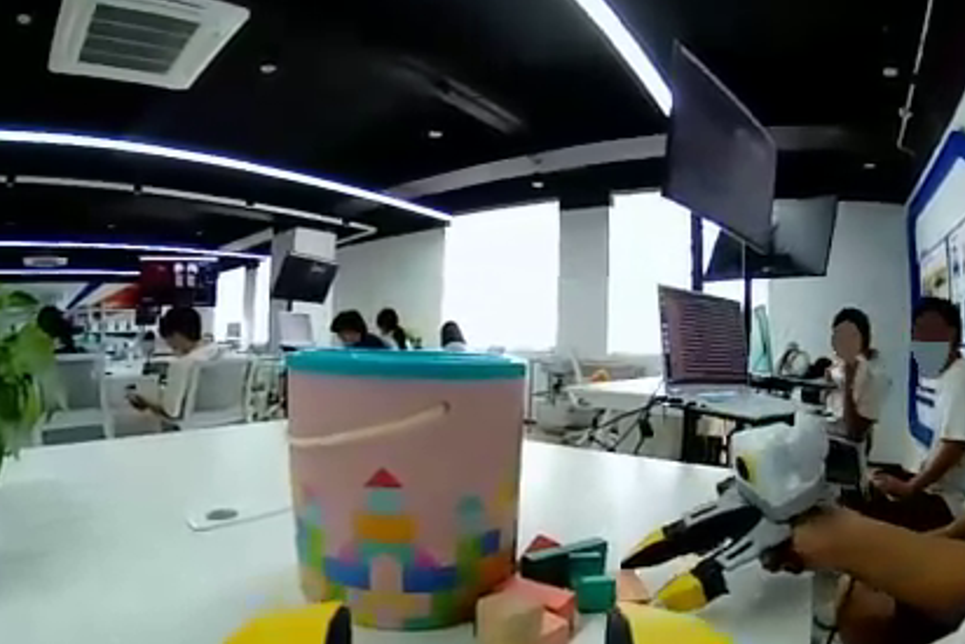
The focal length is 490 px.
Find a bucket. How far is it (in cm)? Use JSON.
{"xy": [404, 436], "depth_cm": 32.2}
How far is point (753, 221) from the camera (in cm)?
107.8
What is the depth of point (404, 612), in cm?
33.8
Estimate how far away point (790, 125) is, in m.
2.92
